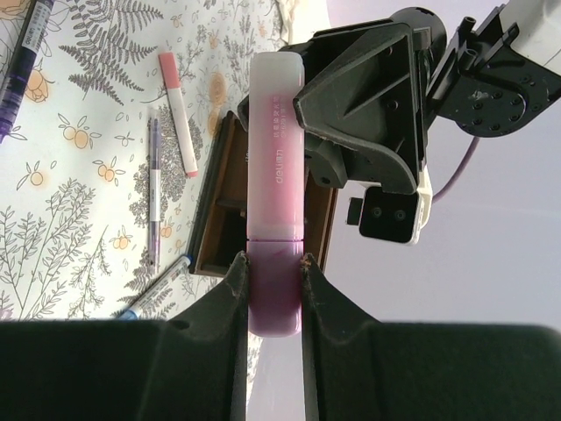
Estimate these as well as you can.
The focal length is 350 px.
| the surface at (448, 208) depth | 68 centimetres. |
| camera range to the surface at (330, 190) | 45 centimetres. |
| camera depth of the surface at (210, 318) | 8 centimetres. |
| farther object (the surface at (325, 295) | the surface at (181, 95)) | The surface at (181, 95). |
